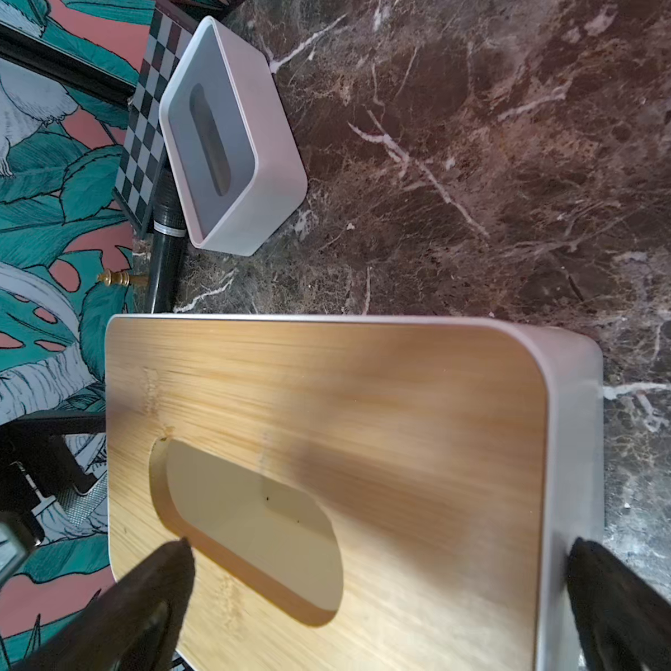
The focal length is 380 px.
Prompt: How far into the scene is the bamboo-lidded tissue box at (x=371, y=462), counting from the camera, in centimeters? No need to be exact.
Response: 9 centimetres

Prompt: Verify: TCP axis passes within 4 centimetres of the bamboo-lidded tissue box at (x=371, y=462). Return a boolean.
Response: true

